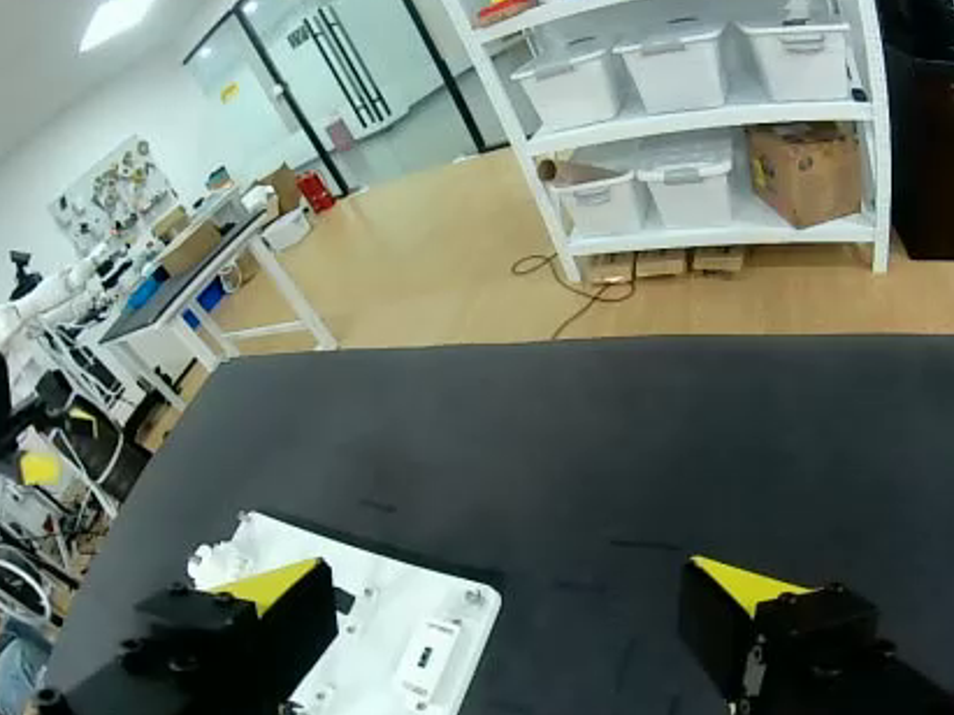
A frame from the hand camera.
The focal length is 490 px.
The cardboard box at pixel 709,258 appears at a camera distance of 147.3 cm.
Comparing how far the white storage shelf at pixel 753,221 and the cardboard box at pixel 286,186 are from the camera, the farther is the cardboard box.
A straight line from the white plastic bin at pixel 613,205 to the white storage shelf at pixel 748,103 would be 55.5 cm long.
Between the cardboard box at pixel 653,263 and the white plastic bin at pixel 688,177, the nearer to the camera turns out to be the white plastic bin.
